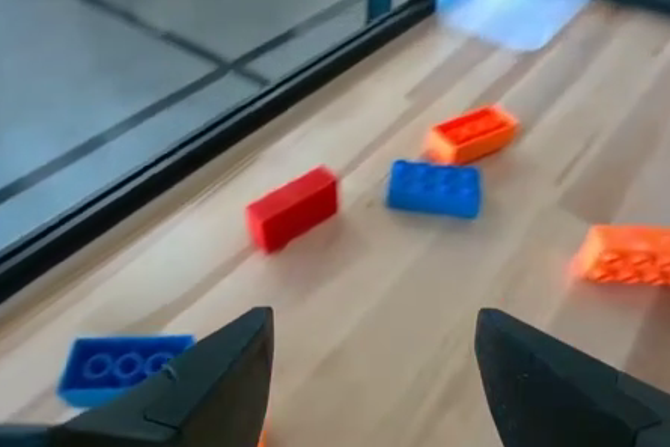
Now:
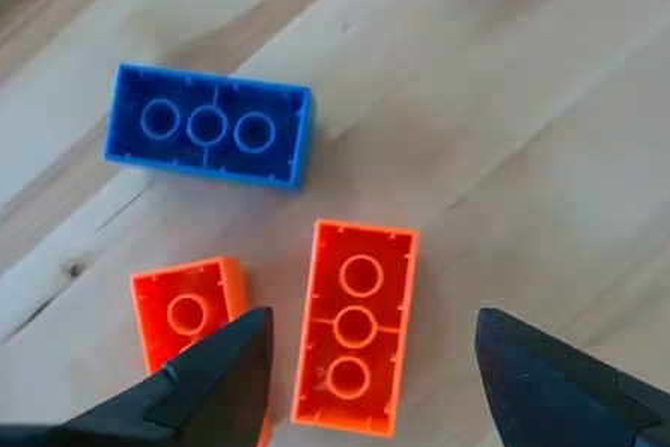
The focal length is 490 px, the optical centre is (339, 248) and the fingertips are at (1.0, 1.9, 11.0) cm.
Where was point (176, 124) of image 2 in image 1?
[108, 367]
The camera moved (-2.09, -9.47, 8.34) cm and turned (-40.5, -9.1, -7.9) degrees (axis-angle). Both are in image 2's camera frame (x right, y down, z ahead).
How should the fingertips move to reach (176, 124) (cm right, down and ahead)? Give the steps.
Match in image 1: (108, 367)
Lens distortion: small
Without the rotation = (108, 367) rotated by (40.5, 9.1, 7.9) degrees = (191, -27)
Shift in y = -27 − 124 = -151 px
Pixels from centre = -27 − 248 = -275 px
Depth = (focal length × move down − pixels from centre × move ahead) ÷ shift = (490 × (-9.47) − (-275) × 8.34) ÷ (-151) = (-4640.3 − (-2293.5)) ÷ (-151) = -2346.8 ÷ (-151) = 15.5 cm
Right of the camera = (x − centre x) × depth ÷ focal length = (176 − 339) × 15.5 ÷ 490 = -5.2 cm
Down from the camera = (y − centre y) × depth ÷ focal length = (124 − 248) × 15.5 ÷ 490 = -3.9 cm
Offset = (right, down, depth) − fingertips = (-5.2, -3.9, 15.5) − (1.0, 1.9, 11.0) = (-6.2, -5.8, 4.5) cm
Between the fingers? no
